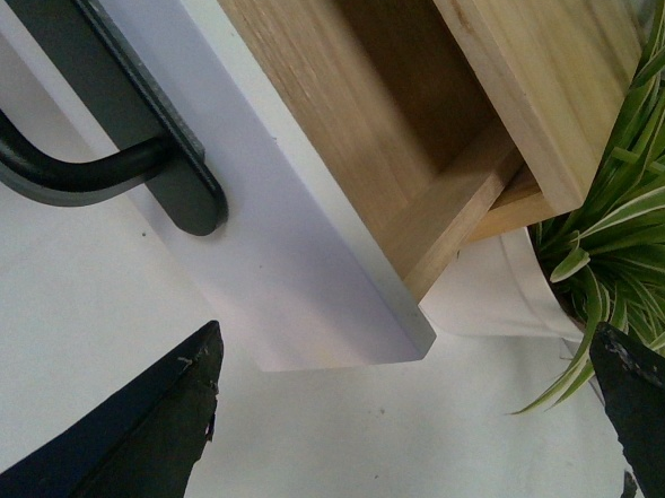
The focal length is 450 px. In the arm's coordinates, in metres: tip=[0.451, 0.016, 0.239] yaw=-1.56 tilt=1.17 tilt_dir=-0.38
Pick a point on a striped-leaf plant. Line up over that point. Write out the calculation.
Striped-leaf plant: pixel (644, 203)
Going straight down, the gripper lands at: (392, 334)
Error right in the picture ≈ 0.113 m
Error up in the picture ≈ 0.068 m
Picture right, in the arm's axes = (cos(yaw), sin(yaw)) = (cos(-1.56), sin(-1.56)) = (0.011, -1.000)
Picture up, in the arm's axes = (-sin(yaw), cos(yaw)) = (1.000, 0.011)
Move = error right * picture right + error up * picture up = 0.113 * (0.011, -1.000) + 0.068 * (1.000, 0.011) = (0.069, -0.112) m
New position = tip + move = (0.451, 0.016) + (0.069, -0.112) = (0.520, -0.096) m
Distance to move = sqrt(0.069^2 + (-0.112)^2) = 0.132 m
Lined up already (within 0.02 m)? 0.132 >= 0.02, so no
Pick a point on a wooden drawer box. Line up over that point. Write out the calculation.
Wooden drawer box: pixel (372, 102)
Going straight down, the gripper lands at: (392, 334)
Error right in the picture ≈ 0.042 m (as if seen from straight overhead; perspective puts the point's pixel left of the landing spot)
Error up in the picture ≈ 0.135 m
Picture right, in the arm's axes = (cos(yaw), sin(yaw)) = (cos(-1.56), sin(-1.56)) = (0.011, -1.000)
Picture up, in the arm's axes = (-sin(yaw), cos(yaw)) = (1.000, 0.011)
Move = error right * picture right + error up * picture up = 0.042 * (0.011, -1.000) + 0.135 * (1.000, 0.011) = (0.135, -0.041) m
New position = tip + move = (0.451, 0.016) + (0.135, -0.041) = (0.586, -0.025) m
Distance to move = sqrt(0.135^2 + (-0.041)^2) = 0.141 m
Lined up already (within 0.02 m)? 0.141 >= 0.02, so no
